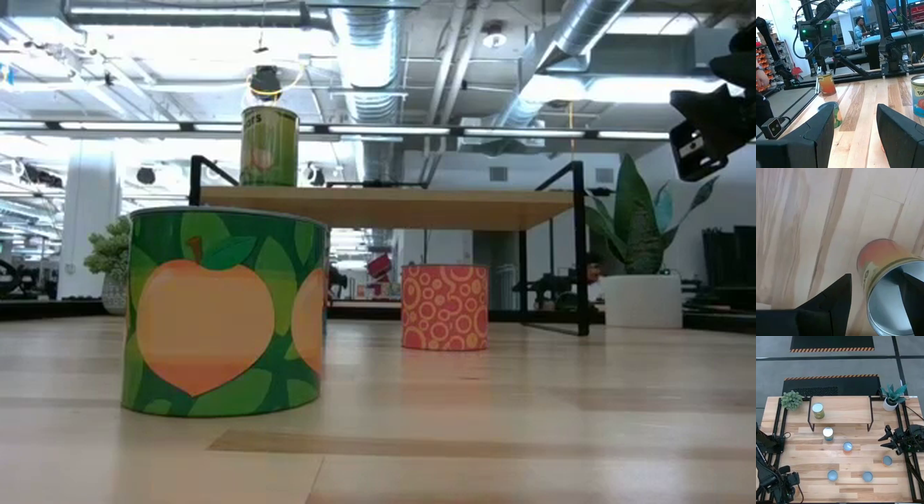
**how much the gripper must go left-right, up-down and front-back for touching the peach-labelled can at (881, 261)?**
The fingertips will meet the peach-labelled can at (881, 261) after a gripper-frame move of 0.5 centimeters right, 0.9 centimeters up and 1.3 centimeters forward.

